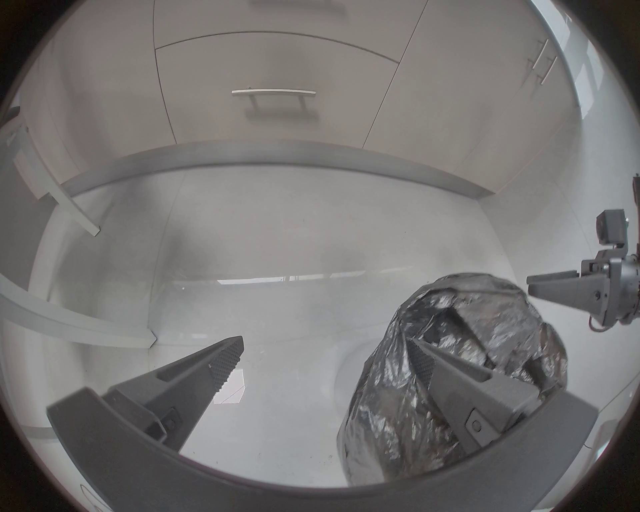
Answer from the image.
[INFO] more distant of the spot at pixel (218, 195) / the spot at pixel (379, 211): The spot at pixel (379, 211)
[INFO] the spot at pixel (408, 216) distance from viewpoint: 0.485 m
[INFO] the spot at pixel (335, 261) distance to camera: 0.362 m
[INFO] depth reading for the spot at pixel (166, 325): 0.233 m
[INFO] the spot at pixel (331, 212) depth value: 0.421 m
